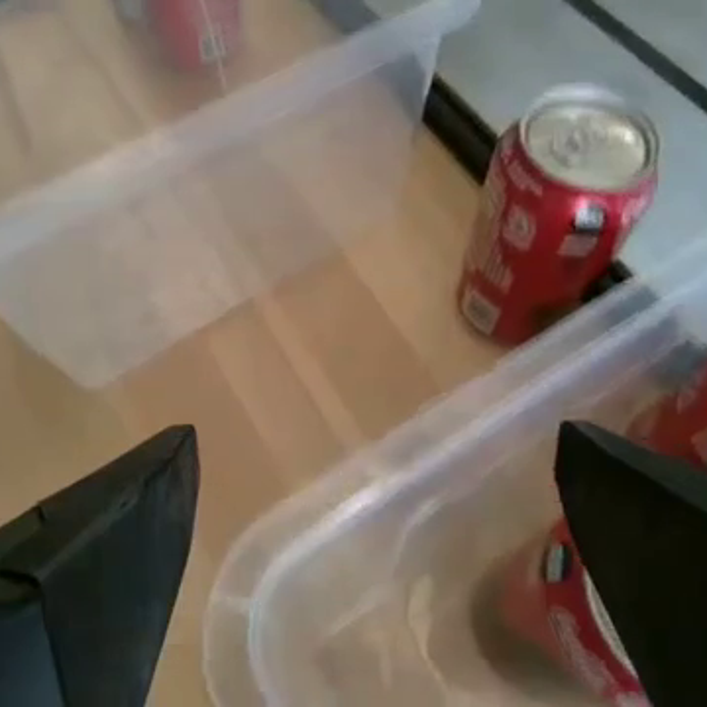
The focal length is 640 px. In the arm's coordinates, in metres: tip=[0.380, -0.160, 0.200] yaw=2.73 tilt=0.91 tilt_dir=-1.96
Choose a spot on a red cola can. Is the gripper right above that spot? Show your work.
Red cola can: at (570, 179)
Where the gripper would land: (363, 633)
Error right in the image ≈ 0.081 m
Error up in the image ≈ 0.144 m
Image right, in the arm's axes = (cos(yaw), sin(yaw)) = (cos(2.73), sin(2.73)) = (-0.916, 0.400)
Image up, in the arm's axes = (-sin(yaw), cos(yaw)) = (-0.400, -0.916)
Move = error right × image right + error up × image up = 0.081 × (-0.916, 0.400) + 0.144 × (-0.400, -0.916) = (-0.132, -0.100) m
Goal = tip + move = (0.380, -0.160) + (-0.132, -0.100) = (0.248, -0.260) m
Distance to move = √((-0.132)² + (-0.100)²) = 0.166 m
Lined up (within 0.02 m)? 0.166 ≥ 0.02, so no
